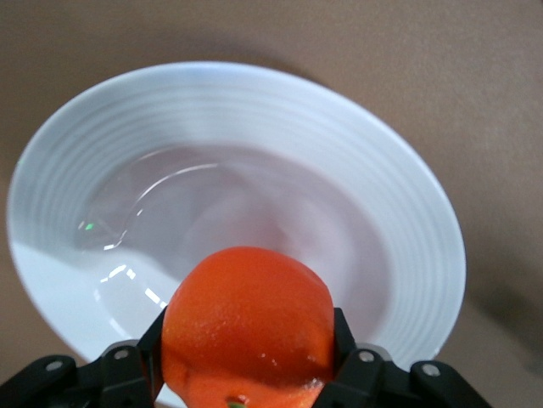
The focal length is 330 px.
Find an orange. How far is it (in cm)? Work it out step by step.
Location: (248, 326)
Endpoints: (162, 327), (333, 327)
Size in the image = 333 - 162 = 171 px
Actual size ≈ 6.5 cm
Distance from the camera = focal length * actual size / size in the image = 330 * 6.5 / 171 = 12.5 cm
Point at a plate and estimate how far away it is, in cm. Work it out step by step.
Location: (77, 154)
Endpoints: (8, 207), (456, 219)
Size in the image = sqrt((456 - 8)^2 + (219 - 207)^2) = 448 px
Actual size ≈ 19.9 cm
Distance from the camera = focal length * actual size / size in the image = 330 * 19.9 / 448 = 14.7 cm
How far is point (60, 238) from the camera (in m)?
0.169
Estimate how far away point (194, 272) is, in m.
0.135
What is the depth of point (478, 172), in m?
0.149
